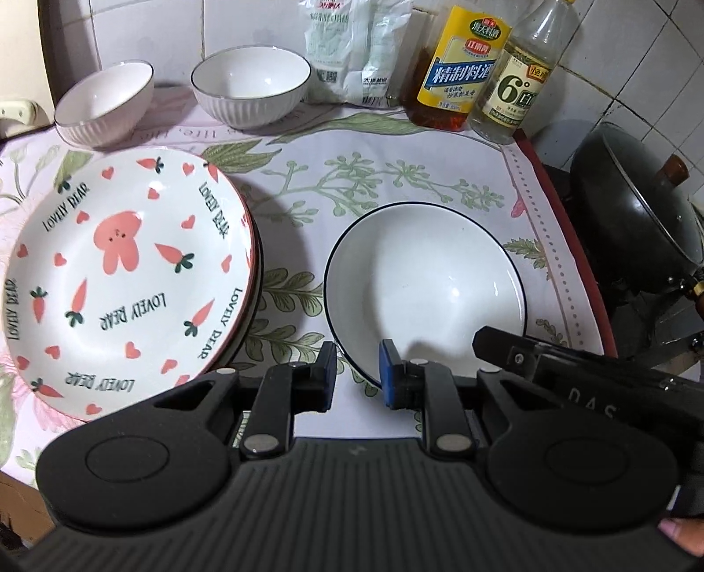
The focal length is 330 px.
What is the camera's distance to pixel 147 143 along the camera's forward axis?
266 mm

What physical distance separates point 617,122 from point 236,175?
60.1 centimetres

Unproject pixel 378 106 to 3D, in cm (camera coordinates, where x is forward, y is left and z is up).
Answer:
(35.0, -2.7, 19.4)

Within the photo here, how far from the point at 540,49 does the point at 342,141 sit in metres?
0.256

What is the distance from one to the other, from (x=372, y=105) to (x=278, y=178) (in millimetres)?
157

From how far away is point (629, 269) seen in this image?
0.302 metres

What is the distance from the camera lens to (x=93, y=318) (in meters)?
0.164

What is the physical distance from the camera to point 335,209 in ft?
0.888

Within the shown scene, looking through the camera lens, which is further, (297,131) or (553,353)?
(297,131)

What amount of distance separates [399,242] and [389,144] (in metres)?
0.180

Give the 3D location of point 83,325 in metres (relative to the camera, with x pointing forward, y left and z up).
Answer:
(0.159, 0.179, -0.035)

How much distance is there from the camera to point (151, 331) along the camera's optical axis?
17.2cm

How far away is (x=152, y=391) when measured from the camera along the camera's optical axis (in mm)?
145

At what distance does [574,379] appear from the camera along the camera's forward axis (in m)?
0.081

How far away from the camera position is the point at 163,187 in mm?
214

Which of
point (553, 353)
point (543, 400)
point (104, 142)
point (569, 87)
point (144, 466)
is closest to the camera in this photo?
point (144, 466)

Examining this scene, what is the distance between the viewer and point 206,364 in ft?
0.486

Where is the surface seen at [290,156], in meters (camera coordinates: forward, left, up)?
(0.291, 0.061, 0.108)

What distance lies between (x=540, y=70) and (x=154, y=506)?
1.432 feet

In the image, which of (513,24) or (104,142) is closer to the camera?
(104,142)

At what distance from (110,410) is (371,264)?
17.0 cm

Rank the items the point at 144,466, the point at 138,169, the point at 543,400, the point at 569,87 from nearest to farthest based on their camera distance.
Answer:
the point at 144,466, the point at 543,400, the point at 138,169, the point at 569,87
